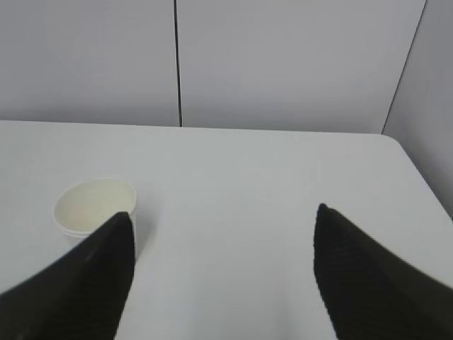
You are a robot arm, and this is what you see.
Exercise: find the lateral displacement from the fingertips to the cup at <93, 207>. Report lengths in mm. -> Roughly 130mm left.
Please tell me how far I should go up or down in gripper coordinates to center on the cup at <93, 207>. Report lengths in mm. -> It's 120mm down in the gripper's frame.
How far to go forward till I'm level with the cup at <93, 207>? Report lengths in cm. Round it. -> Roughly 21cm ahead of the tips.
